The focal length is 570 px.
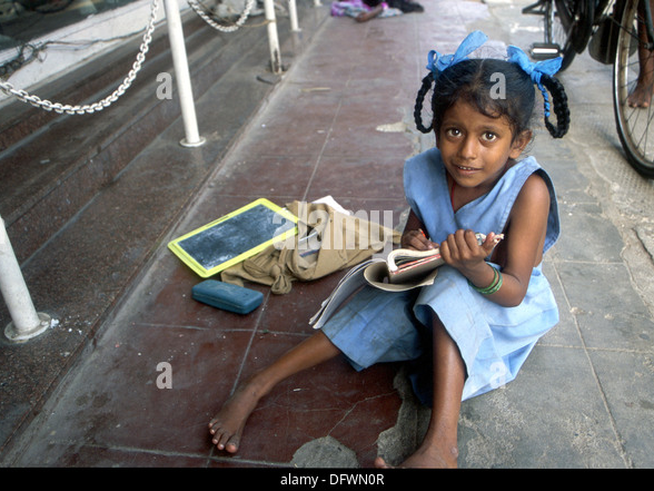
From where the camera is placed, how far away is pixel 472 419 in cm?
158

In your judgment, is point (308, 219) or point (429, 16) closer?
point (308, 219)

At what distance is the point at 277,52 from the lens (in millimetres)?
4242

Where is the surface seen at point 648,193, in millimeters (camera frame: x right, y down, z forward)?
(1535, -249, 2686)

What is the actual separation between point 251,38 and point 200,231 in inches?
121

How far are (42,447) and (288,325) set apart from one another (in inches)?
31.9

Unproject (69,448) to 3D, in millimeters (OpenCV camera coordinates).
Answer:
(-702, 552, 1551)

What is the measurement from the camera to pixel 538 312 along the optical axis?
1.62m

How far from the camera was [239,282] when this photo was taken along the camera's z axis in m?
2.18

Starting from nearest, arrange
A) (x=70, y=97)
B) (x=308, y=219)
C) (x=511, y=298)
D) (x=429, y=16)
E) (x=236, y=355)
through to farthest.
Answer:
(x=511, y=298), (x=236, y=355), (x=308, y=219), (x=70, y=97), (x=429, y=16)

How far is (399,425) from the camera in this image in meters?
1.57

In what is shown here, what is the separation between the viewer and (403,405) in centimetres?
163

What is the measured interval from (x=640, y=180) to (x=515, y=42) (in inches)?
108

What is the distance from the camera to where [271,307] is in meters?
2.05

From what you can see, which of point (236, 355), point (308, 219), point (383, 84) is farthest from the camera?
point (383, 84)

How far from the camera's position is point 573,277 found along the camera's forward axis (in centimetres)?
213

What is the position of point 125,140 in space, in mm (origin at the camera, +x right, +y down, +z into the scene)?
(-1028, -532, 2895)

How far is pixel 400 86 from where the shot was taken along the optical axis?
4175mm

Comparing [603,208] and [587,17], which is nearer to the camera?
[603,208]

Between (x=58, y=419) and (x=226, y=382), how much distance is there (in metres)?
0.48

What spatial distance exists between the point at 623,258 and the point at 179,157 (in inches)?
85.0

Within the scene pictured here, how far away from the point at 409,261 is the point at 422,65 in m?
3.51

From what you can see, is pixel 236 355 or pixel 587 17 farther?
pixel 587 17
